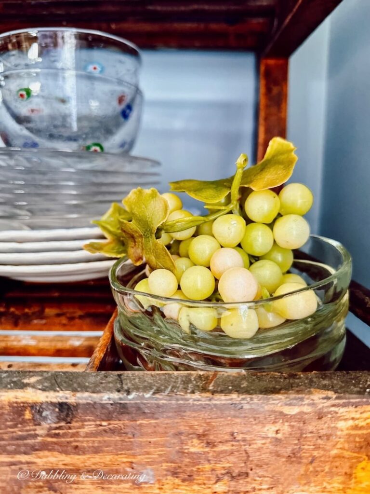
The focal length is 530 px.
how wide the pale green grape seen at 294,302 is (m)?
0.022 m
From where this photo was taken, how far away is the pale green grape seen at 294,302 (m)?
0.269 m
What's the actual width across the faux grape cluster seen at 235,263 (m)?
0.105 m
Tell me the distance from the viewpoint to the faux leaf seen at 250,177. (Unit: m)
0.308 m
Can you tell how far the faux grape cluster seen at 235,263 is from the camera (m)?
0.293 m
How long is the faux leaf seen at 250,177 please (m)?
0.074 m
